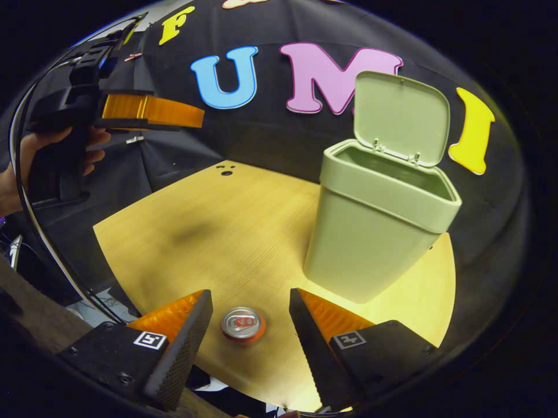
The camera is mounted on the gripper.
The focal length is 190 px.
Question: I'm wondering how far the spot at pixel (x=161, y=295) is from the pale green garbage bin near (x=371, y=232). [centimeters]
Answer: 39.1 cm.

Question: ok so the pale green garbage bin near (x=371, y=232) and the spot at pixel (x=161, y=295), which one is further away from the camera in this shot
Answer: The spot at pixel (x=161, y=295).

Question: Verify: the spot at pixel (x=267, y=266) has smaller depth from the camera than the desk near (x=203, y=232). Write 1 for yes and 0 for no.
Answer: 1

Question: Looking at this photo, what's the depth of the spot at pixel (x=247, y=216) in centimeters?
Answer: 52.9 cm.

